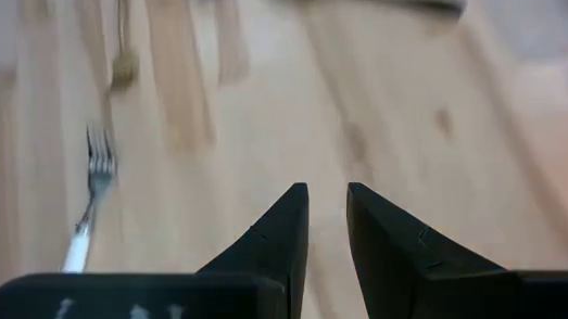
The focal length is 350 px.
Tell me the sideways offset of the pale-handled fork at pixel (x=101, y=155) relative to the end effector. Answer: Left 177 mm.
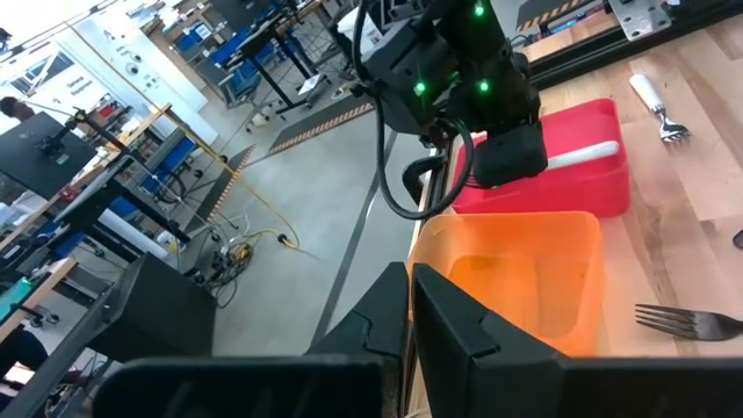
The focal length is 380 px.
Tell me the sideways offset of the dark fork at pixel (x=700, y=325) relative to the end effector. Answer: Right 237 mm.
